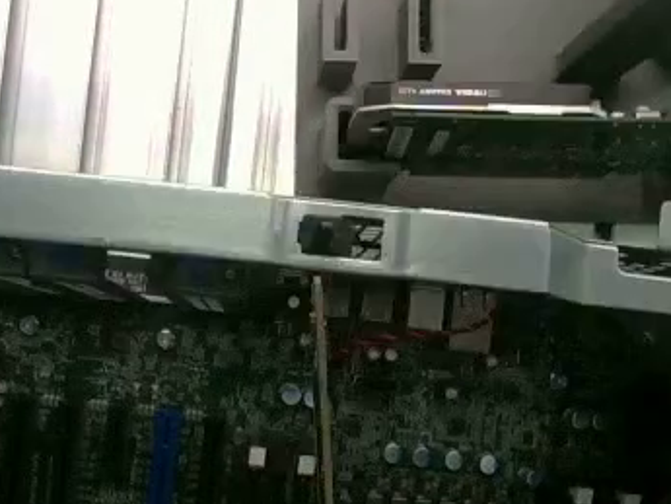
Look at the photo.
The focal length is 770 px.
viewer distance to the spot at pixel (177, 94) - 35.3 centimetres
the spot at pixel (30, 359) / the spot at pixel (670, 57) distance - 31.3 centimetres
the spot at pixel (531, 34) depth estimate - 36.6 centimetres
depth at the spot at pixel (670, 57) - 36.6 centimetres
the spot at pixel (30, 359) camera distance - 31.6 centimetres
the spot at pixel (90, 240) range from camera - 17.7 centimetres
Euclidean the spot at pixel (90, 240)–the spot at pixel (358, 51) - 20.6 centimetres
